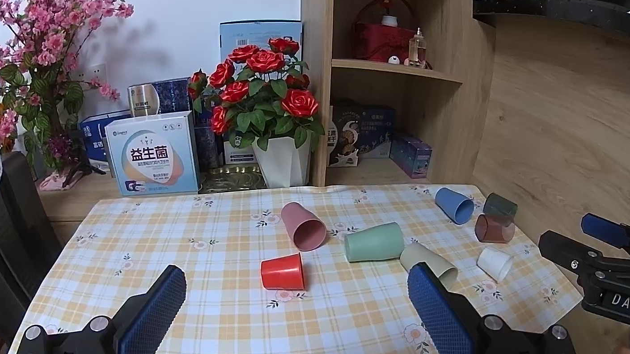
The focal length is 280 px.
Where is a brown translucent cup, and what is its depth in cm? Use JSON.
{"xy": [494, 229], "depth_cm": 52.6}
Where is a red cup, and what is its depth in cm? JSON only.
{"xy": [282, 271], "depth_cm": 42.8}
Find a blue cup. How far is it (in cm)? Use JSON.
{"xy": [455, 204], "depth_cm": 60.9}
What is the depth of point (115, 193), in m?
0.787
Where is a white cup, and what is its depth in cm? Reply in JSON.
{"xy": [494, 263], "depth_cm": 43.1}
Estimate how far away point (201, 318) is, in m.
0.389
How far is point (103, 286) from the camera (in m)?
0.414
